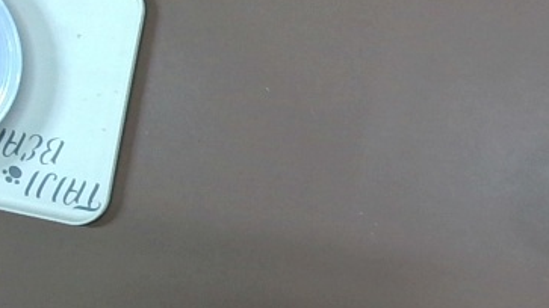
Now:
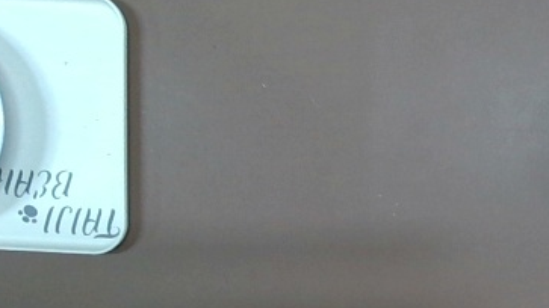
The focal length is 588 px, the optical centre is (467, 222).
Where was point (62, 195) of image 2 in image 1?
[50, 162]
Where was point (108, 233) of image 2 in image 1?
[88, 206]
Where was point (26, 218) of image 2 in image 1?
[9, 178]
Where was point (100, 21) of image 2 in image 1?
[121, 2]
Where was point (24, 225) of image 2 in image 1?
[6, 185]
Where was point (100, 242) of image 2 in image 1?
[78, 213]
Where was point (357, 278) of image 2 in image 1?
[325, 289]
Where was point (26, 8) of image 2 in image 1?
out of view
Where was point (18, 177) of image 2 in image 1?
[10, 137]
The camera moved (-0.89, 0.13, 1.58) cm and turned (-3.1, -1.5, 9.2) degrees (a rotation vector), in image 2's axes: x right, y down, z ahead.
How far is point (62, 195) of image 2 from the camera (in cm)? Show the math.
In image 1: (50, 162)
Lens distortion: too large to triangulate
Estimated depth ≈ 60.4 cm
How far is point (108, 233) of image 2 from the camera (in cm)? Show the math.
In image 1: (88, 206)
Lens distortion: small
With the camera's turn undone = (88, 206) rotated by (3.1, 1.5, -9.2) degrees = (109, 233)
Shift in x = 109 − 108 = 1 px, too small to triangulate
Estimated depth ≈ 60.6 cm
